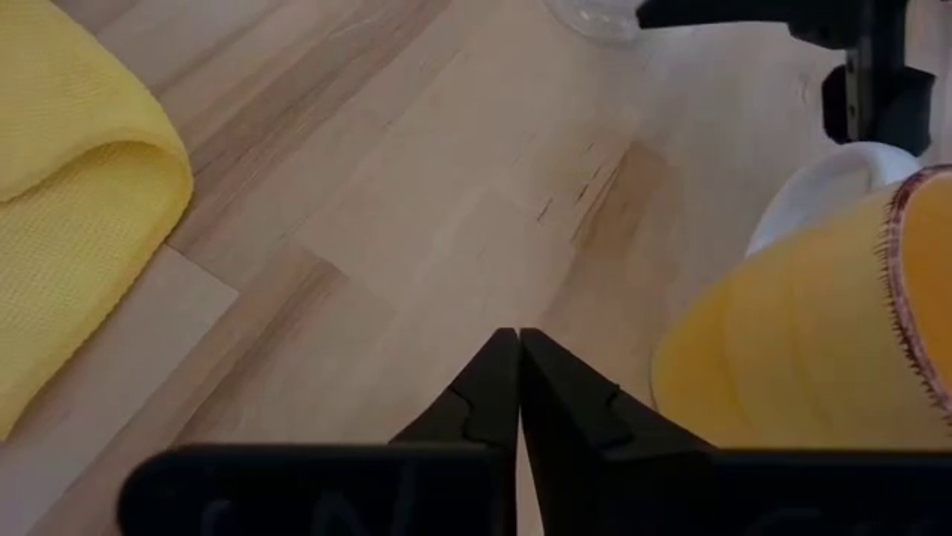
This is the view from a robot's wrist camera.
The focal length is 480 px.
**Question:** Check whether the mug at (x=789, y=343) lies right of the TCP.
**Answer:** Yes

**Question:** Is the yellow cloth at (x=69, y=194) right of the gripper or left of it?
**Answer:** Left

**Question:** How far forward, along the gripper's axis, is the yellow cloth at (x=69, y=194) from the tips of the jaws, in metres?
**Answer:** 0.04 m

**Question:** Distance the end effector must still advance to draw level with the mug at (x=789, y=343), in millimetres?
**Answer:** 18 mm

